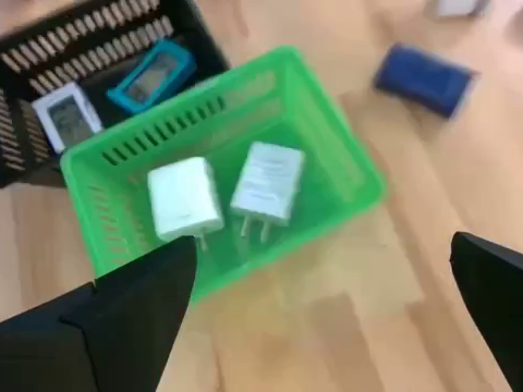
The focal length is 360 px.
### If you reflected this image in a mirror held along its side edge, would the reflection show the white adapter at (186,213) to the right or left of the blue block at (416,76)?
right

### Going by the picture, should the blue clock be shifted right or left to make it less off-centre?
right

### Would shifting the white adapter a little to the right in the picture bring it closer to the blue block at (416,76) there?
yes

